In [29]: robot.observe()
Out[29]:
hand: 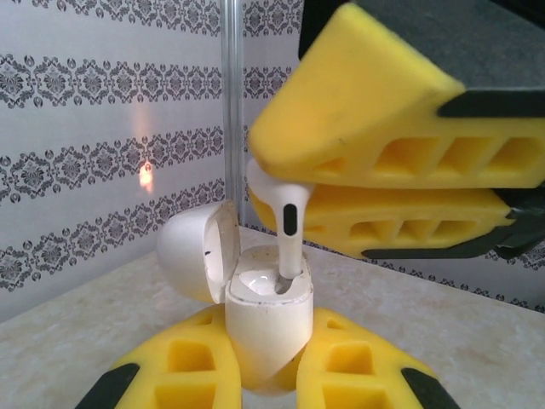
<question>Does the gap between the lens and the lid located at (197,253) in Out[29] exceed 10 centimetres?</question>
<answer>Nope.</answer>
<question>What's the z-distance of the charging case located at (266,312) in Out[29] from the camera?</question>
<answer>6.7 centimetres.</answer>
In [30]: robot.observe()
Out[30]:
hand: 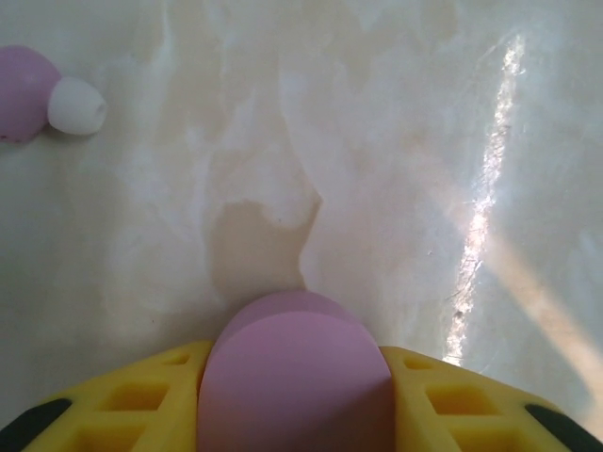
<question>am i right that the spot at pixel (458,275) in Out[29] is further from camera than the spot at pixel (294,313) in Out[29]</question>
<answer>Yep.</answer>
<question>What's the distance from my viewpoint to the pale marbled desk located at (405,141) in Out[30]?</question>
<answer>9.4 centimetres.</answer>
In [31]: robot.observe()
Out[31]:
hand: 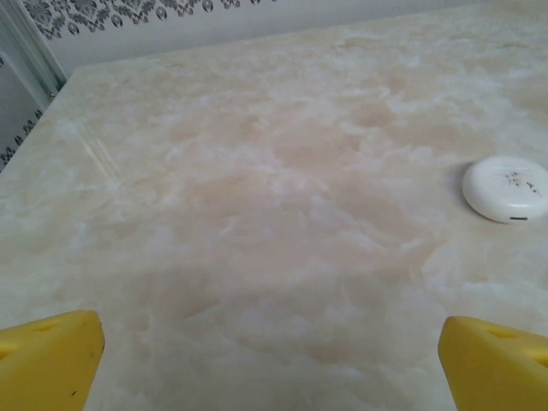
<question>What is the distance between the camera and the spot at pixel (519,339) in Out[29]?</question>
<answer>47.2 centimetres.</answer>
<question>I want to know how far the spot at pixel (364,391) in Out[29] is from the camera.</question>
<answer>5.7 centimetres.</answer>
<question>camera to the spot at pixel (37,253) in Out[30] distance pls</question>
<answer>9.0 centimetres.</answer>
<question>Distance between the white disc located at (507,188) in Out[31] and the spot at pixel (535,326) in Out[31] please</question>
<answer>7.7 centimetres.</answer>
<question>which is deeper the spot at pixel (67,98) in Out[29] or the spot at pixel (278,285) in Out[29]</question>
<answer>The spot at pixel (67,98) in Out[29].</answer>
